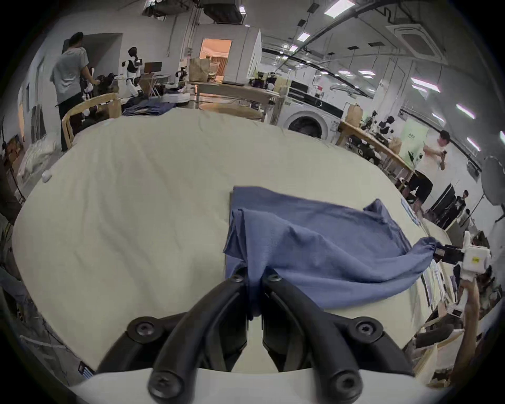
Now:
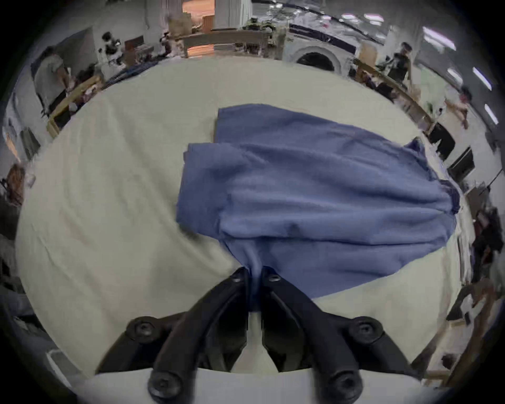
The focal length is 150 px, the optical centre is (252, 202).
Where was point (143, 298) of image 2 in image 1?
[187, 294]
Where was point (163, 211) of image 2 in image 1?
[201, 248]
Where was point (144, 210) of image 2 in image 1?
[189, 246]
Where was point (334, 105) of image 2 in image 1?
[310, 180]
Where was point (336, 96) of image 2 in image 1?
[314, 169]
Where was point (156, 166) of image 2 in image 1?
[194, 220]
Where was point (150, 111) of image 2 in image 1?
[180, 171]
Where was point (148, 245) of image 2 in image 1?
[192, 266]
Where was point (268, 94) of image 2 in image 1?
[263, 173]
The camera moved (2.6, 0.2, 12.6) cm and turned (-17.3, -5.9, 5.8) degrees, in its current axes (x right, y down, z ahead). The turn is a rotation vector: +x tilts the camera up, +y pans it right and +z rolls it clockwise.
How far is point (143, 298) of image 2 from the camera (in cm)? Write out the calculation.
In image 1: (187, 294)
Lens distortion: too large to triangulate
Estimated depth ≈ 8.1 cm
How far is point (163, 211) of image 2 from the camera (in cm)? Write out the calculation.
In image 1: (201, 248)
Lens distortion: too large to triangulate
Estimated depth ≈ 11.7 cm
